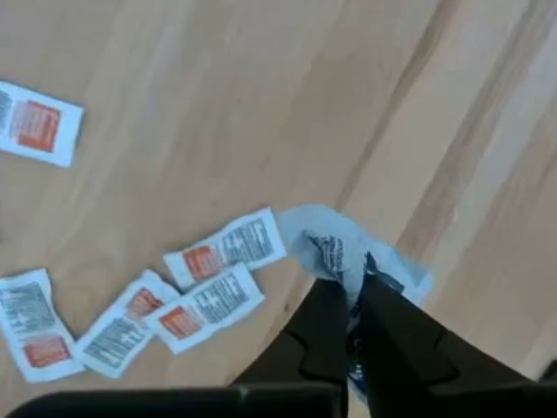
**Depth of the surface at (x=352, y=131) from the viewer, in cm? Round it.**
approx. 24 cm

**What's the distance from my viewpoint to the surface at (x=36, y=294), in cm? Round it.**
approx. 23 cm

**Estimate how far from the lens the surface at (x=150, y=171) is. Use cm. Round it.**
approx. 23 cm

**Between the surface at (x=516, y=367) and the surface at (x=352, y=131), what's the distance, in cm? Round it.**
approx. 21 cm

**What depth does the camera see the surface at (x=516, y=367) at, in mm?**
approx. 308 mm

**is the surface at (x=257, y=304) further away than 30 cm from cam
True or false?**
false

